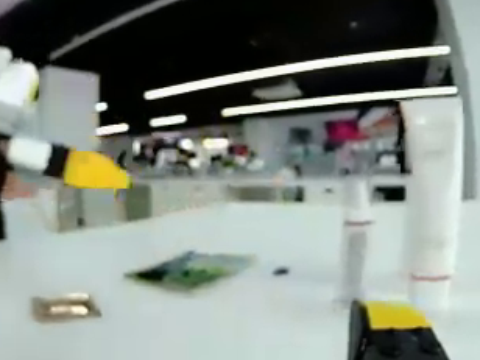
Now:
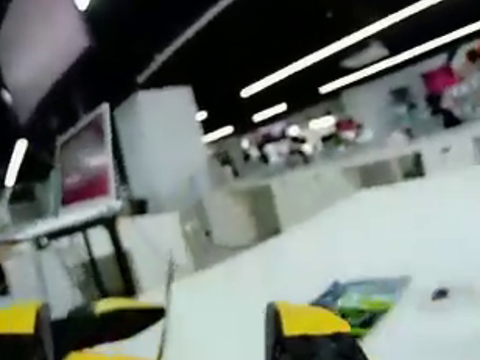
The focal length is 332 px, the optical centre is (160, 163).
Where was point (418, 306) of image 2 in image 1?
[259, 276]
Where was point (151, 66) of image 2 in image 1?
[68, 45]
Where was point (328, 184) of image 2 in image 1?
[207, 194]
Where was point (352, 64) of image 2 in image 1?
[263, 96]
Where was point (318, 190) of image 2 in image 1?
[196, 197]
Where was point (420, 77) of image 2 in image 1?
[323, 123]
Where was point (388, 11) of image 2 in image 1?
[313, 56]
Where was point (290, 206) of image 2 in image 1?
[165, 204]
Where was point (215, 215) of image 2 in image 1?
[91, 201]
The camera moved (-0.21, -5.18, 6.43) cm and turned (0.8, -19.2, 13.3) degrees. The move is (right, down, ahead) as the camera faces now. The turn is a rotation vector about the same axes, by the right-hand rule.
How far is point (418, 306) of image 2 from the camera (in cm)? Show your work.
In image 1: (259, 276)
Lens distortion: too large to triangulate
Depth ≈ 24.5 cm
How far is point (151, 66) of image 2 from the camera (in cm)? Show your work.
In image 1: (68, 45)
Lens distortion: too large to triangulate
Depth ≈ 435.9 cm
